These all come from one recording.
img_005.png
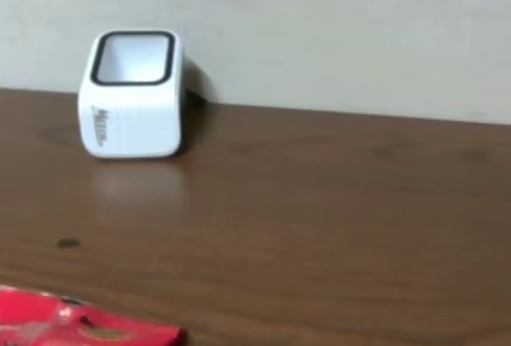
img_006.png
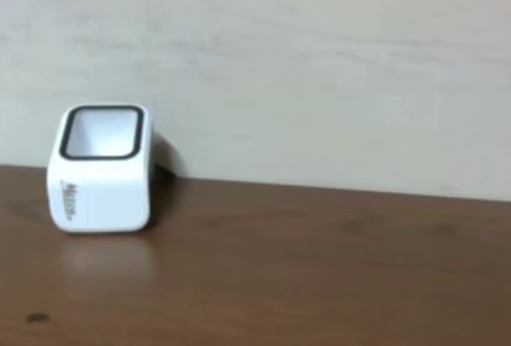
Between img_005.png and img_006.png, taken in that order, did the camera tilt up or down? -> Up.
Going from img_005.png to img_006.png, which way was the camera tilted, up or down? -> Up.
